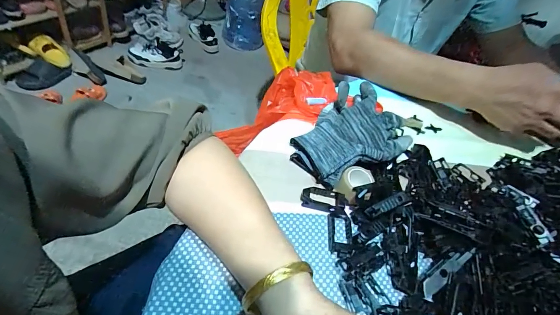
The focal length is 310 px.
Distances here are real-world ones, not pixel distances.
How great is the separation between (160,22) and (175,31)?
11.2 cm

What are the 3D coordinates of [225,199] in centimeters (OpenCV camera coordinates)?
(-4.3, 3.3, 24.4)

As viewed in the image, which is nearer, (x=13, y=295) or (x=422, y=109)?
(x=13, y=295)

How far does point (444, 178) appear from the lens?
0.394m

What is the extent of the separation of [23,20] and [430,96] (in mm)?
1893

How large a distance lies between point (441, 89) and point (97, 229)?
490mm

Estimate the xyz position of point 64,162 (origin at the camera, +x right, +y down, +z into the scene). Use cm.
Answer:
(-14.3, 0.3, 20.4)

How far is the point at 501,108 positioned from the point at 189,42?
209.8 centimetres

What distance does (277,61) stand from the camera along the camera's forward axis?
0.954 metres

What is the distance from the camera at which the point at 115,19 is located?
184.3 centimetres

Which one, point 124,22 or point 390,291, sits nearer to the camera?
point 390,291

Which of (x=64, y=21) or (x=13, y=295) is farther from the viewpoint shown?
(x=64, y=21)

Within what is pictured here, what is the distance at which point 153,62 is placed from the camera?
5.986 ft

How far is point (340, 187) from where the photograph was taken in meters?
0.341

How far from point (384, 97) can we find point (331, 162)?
9.91 inches

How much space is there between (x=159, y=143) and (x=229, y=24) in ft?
7.153

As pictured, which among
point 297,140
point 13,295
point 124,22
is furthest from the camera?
point 124,22

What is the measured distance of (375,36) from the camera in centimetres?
51.4

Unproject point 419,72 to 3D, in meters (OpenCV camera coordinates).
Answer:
(0.221, -0.135, 0.490)

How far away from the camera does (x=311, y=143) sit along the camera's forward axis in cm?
37.0

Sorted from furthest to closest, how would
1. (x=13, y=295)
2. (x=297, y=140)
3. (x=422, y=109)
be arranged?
(x=422, y=109) > (x=297, y=140) > (x=13, y=295)

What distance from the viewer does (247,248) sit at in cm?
21.8

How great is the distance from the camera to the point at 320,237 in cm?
31.1
